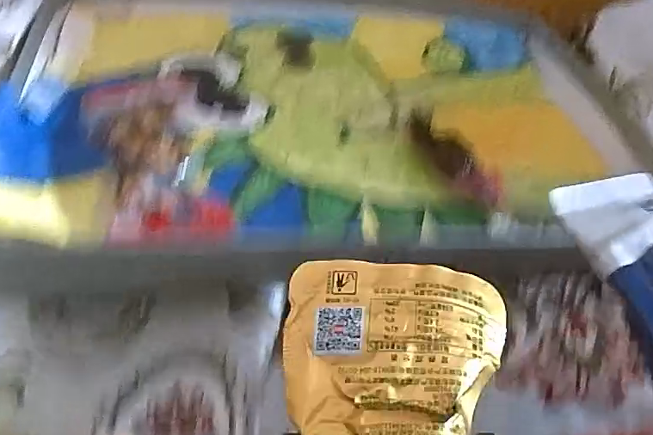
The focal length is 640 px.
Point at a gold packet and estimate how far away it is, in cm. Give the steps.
Pixel: (390, 352)
Opposite edges: (286, 389), (472, 418)
Apparent span = √((472 - 286)² + (418 - 389)²) = 188 px
True span ≈ 4.6 cm
Distance = focal length × true span / apparent span = 640 × 4.6 / 188 = 15.7 cm
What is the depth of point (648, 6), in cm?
40.6
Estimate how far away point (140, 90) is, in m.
0.329
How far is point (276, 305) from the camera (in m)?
0.264
